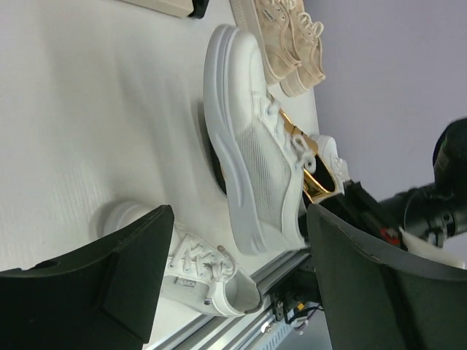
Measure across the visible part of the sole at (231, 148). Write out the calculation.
Physical span ≈ 22.9 cm
Opposite edges: (216, 28), (245, 254)
Span in pixels = √((245 − 216)² + (254 − 28)²) = 228 px
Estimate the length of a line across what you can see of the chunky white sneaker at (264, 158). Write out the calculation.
Physical span ≈ 22.5 cm
Opposite edges: (232, 26), (287, 250)
Span in pixels = √((287 − 232)² + (250 − 26)²) = 231 px
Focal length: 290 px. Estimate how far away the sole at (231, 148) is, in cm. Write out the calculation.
Distance from the camera = focal length × physical span ÷ span in pixels = 290 × 22.9 ÷ 228 = 29.1 cm
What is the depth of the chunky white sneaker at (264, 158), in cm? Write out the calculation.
Distance from the camera = focal length × physical span ÷ span in pixels = 290 × 22.5 ÷ 231 = 28.2 cm
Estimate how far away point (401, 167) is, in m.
0.741
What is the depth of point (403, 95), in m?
0.710
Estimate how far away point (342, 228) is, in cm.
10.6
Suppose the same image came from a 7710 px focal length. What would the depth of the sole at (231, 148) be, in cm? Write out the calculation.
Distance from the camera = focal length × physical span ÷ span in pixels = 7710 × 22.9 ÷ 228 = 774.4 cm
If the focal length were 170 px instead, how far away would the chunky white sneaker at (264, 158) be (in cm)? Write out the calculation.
Distance from the camera = focal length × physical span ÷ span in pixels = 170 × 22.5 ÷ 231 = 16.6 cm
